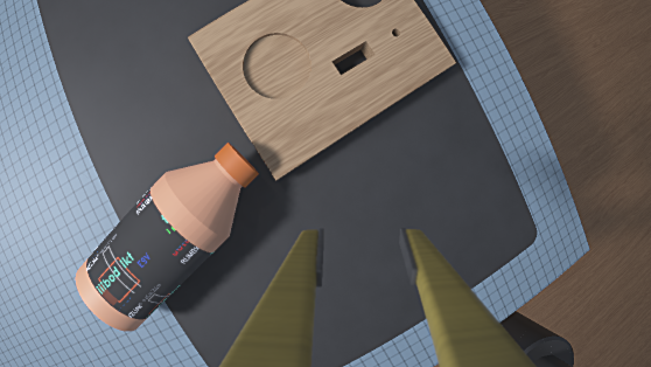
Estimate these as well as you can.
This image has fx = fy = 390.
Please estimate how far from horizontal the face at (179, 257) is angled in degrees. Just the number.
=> 35
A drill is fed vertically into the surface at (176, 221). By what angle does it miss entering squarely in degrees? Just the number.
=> 2
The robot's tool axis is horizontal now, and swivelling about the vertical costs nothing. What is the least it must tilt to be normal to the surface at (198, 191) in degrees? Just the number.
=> 58
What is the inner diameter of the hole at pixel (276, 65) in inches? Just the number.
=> 2.0
